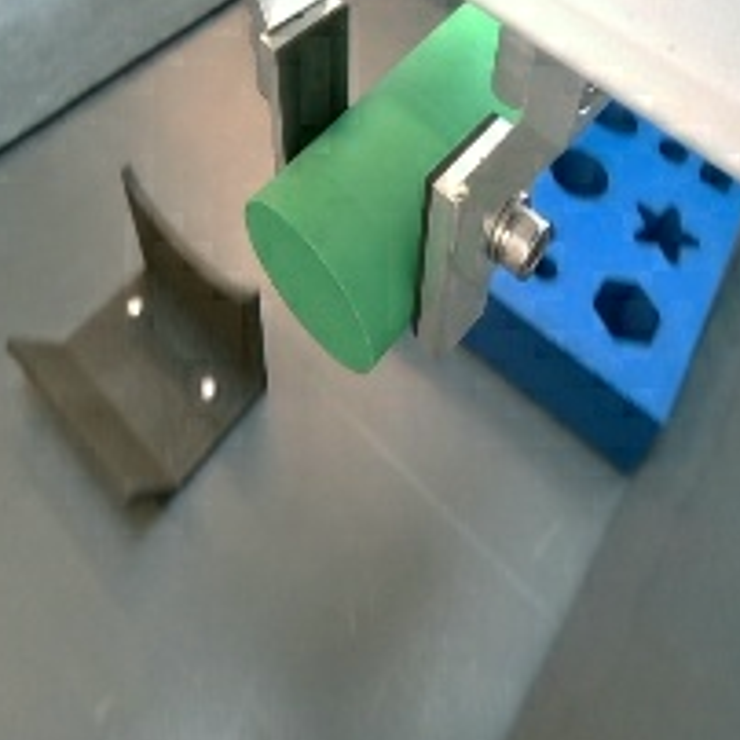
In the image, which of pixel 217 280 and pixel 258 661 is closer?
pixel 258 661

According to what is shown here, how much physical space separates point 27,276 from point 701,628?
45.3 centimetres

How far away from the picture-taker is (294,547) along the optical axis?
33.7cm

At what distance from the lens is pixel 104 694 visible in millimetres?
295

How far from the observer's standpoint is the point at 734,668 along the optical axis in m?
0.254

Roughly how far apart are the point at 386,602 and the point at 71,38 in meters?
0.447

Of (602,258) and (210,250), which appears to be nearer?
(602,258)

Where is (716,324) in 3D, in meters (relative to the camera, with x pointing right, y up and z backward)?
(0.253, 0.025, -0.424)

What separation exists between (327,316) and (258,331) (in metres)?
0.219

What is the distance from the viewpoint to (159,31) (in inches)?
20.86

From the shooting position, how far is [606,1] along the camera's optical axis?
0.068 metres

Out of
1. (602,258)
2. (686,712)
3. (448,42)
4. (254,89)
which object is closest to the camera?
(448,42)

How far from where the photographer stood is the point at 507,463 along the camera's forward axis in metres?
0.371

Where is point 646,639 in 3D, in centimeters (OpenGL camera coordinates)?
(13.7, -10.0, -28.8)

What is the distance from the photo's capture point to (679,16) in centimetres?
6.3

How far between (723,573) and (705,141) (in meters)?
0.276

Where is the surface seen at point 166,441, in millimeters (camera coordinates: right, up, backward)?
(-127, -33, -352)

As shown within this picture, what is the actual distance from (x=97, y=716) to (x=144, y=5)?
460mm

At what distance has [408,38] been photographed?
0.569m

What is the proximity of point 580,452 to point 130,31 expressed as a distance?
47.3 centimetres

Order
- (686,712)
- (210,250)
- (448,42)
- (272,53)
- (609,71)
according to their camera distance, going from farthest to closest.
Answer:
(210,250), (686,712), (448,42), (272,53), (609,71)

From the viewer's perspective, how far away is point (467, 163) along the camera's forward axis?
0.347ft

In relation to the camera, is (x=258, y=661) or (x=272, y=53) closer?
(x=272, y=53)
